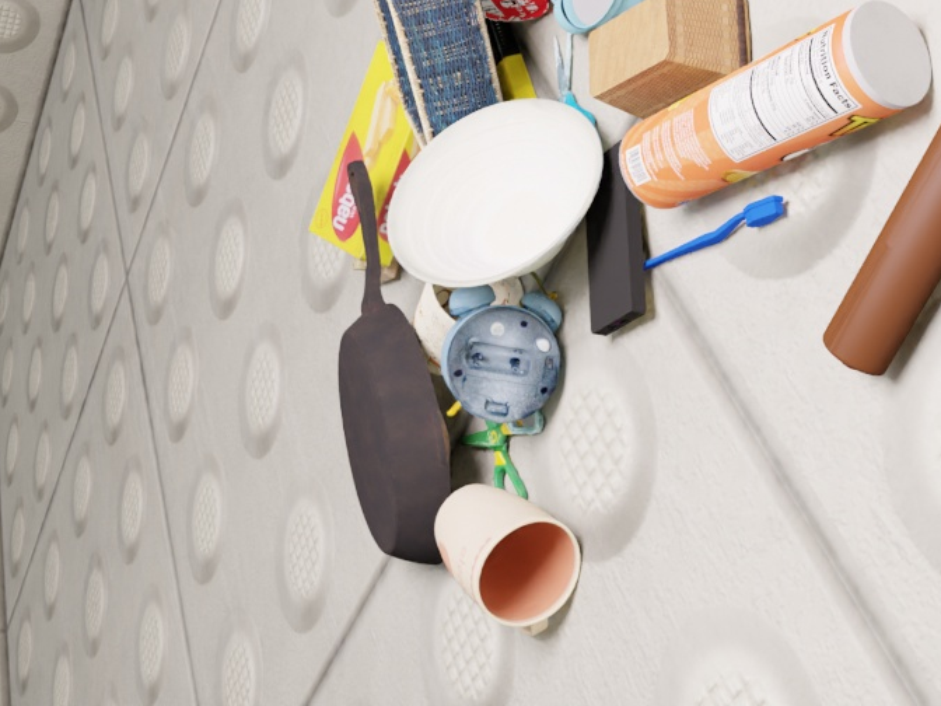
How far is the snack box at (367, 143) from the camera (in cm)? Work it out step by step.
Edge pixels: (383, 41), (312, 234)
Actual size across the view ~ 19.5 cm
Apparent size = sqrt((383 - 312)**2 + (234 - 41)**2) = 206 px
Focal length ~ 1280 px
Depth = focal length * actual size / apparent size = 1280 * 19.5 / 206 = 121.2 cm
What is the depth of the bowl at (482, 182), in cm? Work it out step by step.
Edge pixels: (392, 192), (596, 192)
Actual size across the view ~ 15.4 cm
Apparent size = 596 - 392 = 204 px
Depth = focal length * actual size / apparent size = 1280 * 15.4 / 204 = 96.6 cm
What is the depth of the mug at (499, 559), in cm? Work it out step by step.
Edge pixels: (439, 507), (570, 599)
Actual size across the view ~ 12.0 cm
Apparent size = sqrt((570 - 439)**2 + (599 - 507)**2) = 160 px
Depth = focal length * actual size / apparent size = 1280 * 12.0 / 160 = 96.0 cm
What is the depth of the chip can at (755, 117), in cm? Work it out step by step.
Edge pixels: (626, 185), (923, 37)
Actual size across the view ~ 20.2 cm
Apparent size = sqrt((923 - 626)**2 + (185 - 37)**2) = 332 px
Depth = focal length * actual size / apparent size = 1280 * 20.2 / 332 = 77.9 cm
